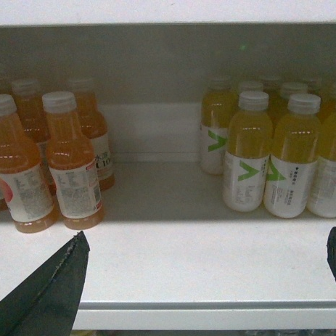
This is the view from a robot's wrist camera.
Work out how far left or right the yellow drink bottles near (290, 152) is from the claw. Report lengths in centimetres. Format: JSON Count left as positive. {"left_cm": -14.3}
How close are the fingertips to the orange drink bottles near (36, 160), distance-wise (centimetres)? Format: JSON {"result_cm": 36.2}
